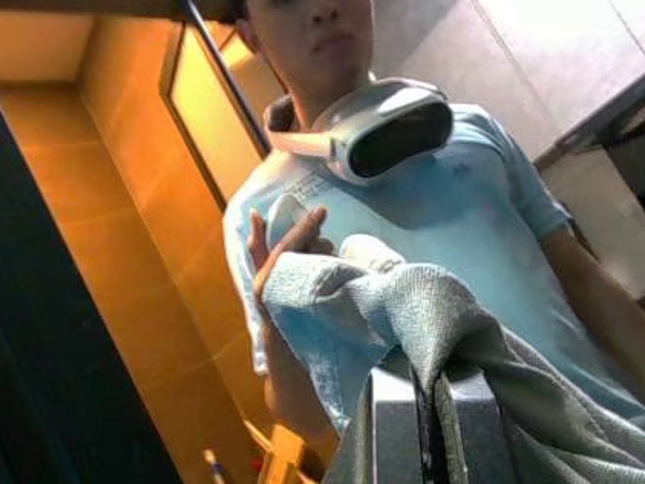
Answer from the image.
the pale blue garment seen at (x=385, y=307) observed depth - 10.9 cm
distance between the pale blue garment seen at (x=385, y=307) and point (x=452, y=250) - 61.2 cm
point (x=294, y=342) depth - 14.4 cm
